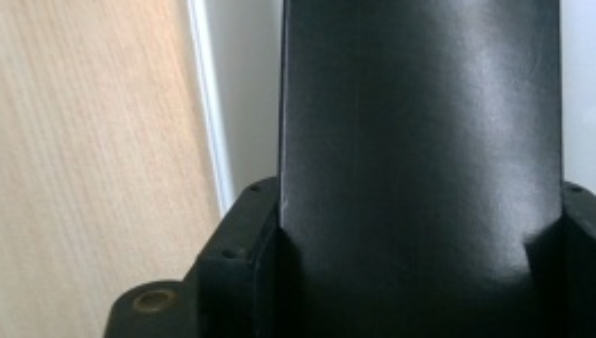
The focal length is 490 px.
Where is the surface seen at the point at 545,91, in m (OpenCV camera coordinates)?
(0.044, -0.014, 0.083)

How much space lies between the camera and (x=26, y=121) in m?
0.161

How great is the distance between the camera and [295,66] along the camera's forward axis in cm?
8.9

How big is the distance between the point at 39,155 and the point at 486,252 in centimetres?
13.7

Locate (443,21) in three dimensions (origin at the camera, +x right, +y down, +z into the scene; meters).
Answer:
(0.026, -0.026, 0.086)

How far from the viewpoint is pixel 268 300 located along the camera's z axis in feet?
0.268

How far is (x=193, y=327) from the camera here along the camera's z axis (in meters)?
0.065

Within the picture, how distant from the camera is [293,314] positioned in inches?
3.36

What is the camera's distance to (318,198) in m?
0.087

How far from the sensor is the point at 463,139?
0.084 m

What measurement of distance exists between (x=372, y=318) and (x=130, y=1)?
0.123 m

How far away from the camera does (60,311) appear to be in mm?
164

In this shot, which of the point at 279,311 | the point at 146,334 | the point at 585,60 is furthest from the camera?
the point at 585,60

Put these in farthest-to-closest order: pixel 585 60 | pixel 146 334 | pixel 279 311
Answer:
pixel 585 60
pixel 279 311
pixel 146 334

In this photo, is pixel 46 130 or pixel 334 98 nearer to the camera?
pixel 334 98

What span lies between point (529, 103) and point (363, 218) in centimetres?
3.6

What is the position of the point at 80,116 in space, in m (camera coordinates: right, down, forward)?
(-0.065, -0.016, 0.160)

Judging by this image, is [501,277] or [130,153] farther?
[130,153]

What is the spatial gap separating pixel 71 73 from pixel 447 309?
133 mm

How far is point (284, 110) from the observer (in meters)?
0.089

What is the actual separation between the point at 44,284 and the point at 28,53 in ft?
0.232

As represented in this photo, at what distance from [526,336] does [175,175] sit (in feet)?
0.372

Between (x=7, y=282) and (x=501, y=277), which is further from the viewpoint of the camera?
(x=7, y=282)
